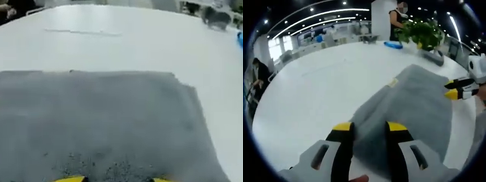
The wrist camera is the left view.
Q: Depth-wise, which is further back, the folded grey terry towel located at (83,130) or the tabletop located at (115,46)?
A: the tabletop
Q: Depth-wise, which is further back, the surface at (158,107) or the surface at (83,1)?
A: the surface at (83,1)
Q: Depth-wise, which is further back, the surface at (11,44) or the surface at (121,84)?
A: the surface at (11,44)
Q: Depth-wise, which is further back, the surface at (68,0) or the surface at (42,86)?
A: the surface at (68,0)
Q: Checking: how far is the surface at (11,44) from the tabletop located at (115,46) in cm? A rough figure will do.
A: 32 cm or so.
